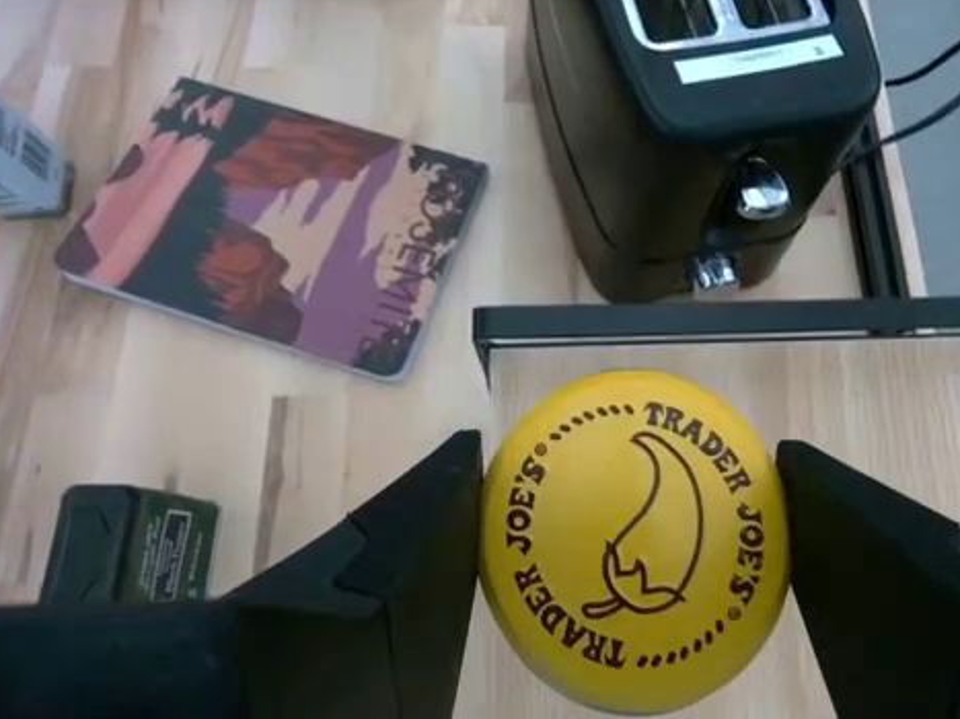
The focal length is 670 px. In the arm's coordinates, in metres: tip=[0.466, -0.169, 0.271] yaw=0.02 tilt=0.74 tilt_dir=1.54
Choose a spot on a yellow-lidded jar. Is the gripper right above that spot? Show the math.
Yellow-lidded jar: pixel (634, 528)
Going straight down, the gripper lands at: (635, 467)
Error right in the picture ≈ -0.002 m
Error up in the picture ≈ -0.011 m
Picture right, in the arm's axes = (cos(yaw), sin(yaw)) = (cos(0.02), sin(0.02)) = (1.000, 0.020)
Picture up, in the arm's axes = (-sin(yaw), cos(yaw)) = (-0.020, 1.000)
Move = error right · picture right + error up · picture up = -0.002 · (1.000, 0.020) + (-0.011) · (-0.020, 1.000) = (-0.002, -0.011) m
Target = tip + move = (0.466, -0.169) + (-0.002, -0.011) = (0.464, -0.180) m
Distance to move = √((-0.002)² + (-0.011)²) = 0.011 m
Lined up (within 0.02 m)? 0.011 < 0.02, so yes
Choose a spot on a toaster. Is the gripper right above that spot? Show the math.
Toaster: pixel (702, 103)
Going straight down, the gripper lands at: (635, 467)
Error right in the picture ≈ 0.047 m
Error up in the picture ≈ 0.171 m
Picture right, in the arm's axes = (cos(yaw), sin(yaw)) = (cos(0.02), sin(0.02)) = (1.000, 0.020)
Picture up, in the arm's axes = (-sin(yaw), cos(yaw)) = (-0.020, 1.000)
Move = error right · picture right + error up · picture up = 0.047 · (1.000, 0.020) + 0.171 · (-0.020, 1.000) = (0.044, 0.172) m
Target = tip + move = (0.466, -0.169) + (0.044, 0.172) = (0.510, 0.003) m
Distance to move = √(0.044² + 0.172²) = 0.178 m
Lined up (within 0.02 m)? 0.178 ≥ 0.02, so no
